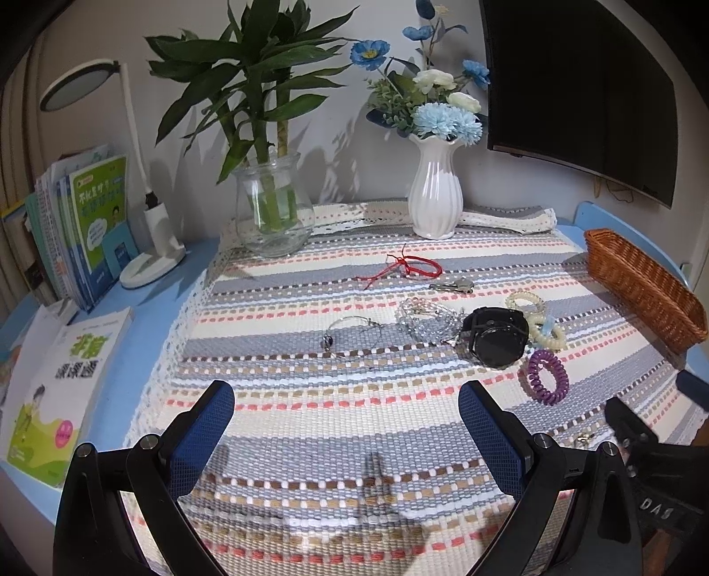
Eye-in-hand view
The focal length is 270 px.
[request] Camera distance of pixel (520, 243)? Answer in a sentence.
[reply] In camera coordinates, pixel (520, 243) has a depth of 41.5 cm.
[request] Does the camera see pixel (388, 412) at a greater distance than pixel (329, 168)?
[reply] no
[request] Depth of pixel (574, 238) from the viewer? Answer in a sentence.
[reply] The camera is separated from pixel (574, 238) by 44.4 cm.
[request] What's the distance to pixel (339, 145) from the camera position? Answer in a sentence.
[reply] The z-distance from the camera to pixel (339, 145) is 44.4 cm.
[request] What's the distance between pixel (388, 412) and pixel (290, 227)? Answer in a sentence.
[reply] Taking depth into account, pixel (388, 412) and pixel (290, 227) are 31.2 cm apart.
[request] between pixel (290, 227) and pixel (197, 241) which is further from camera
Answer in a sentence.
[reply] Looking at pixel (290, 227) and pixel (197, 241), the one further back is pixel (197, 241).
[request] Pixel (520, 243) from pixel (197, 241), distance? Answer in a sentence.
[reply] distance from pixel (520, 243) to pixel (197, 241) is roughly 64.5 cm
